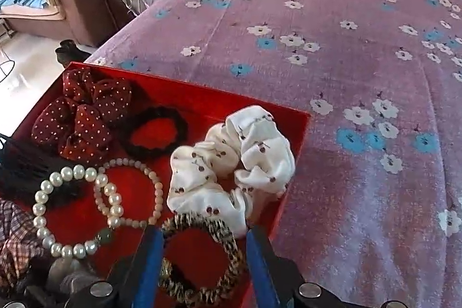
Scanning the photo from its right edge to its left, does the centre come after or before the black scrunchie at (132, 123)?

before

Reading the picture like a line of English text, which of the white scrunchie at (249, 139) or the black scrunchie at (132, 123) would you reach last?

the white scrunchie

